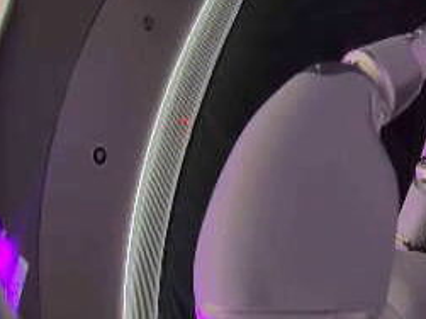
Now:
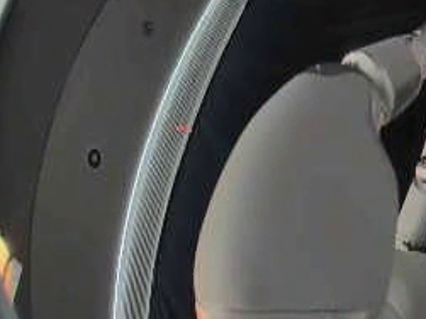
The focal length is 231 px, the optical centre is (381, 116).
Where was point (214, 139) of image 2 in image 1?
[218, 130]
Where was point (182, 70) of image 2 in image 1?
[184, 63]
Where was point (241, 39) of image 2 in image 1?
[242, 29]
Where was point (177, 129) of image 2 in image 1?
[180, 124]
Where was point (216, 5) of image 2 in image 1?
out of view
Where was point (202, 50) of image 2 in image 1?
[203, 42]
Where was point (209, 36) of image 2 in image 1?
[210, 28]
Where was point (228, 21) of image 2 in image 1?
[228, 12]
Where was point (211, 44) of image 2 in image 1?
[212, 36]
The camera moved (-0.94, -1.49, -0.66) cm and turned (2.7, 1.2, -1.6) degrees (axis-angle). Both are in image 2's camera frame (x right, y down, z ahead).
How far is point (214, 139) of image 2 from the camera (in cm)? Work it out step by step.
Same point in image 1: (218, 130)
Lens distortion: too large to triangulate
Estimated depth ≈ 98.5 cm
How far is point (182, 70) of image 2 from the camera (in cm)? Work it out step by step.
Same point in image 1: (184, 63)
Lens distortion: too large to triangulate
Estimated depth ≈ 107.8 cm
